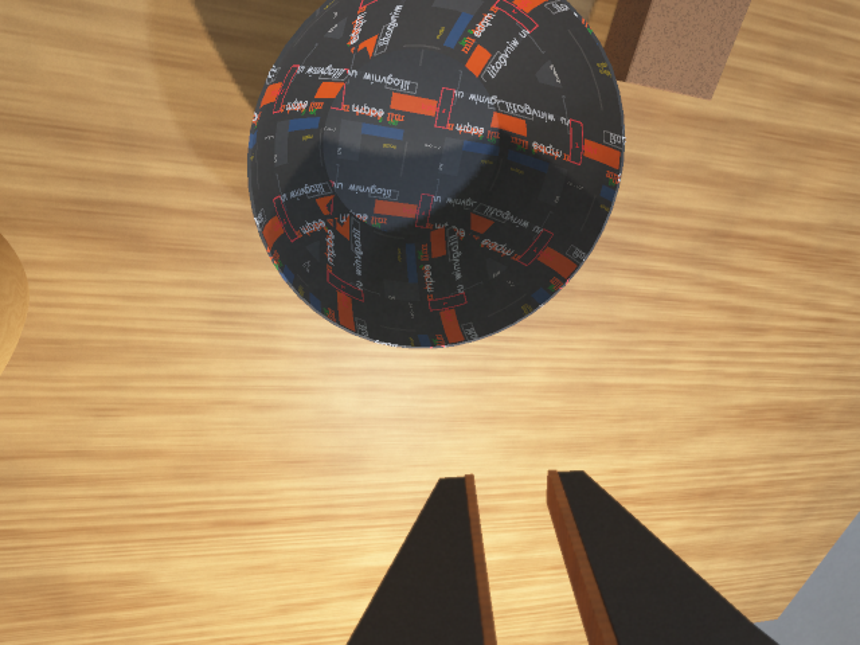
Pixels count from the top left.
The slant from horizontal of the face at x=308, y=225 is 61 deg.
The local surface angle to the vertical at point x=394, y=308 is 21 deg.
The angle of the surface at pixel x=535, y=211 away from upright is 29 deg.
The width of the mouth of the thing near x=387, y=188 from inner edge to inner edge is 178 mm.
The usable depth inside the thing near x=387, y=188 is 78 mm.
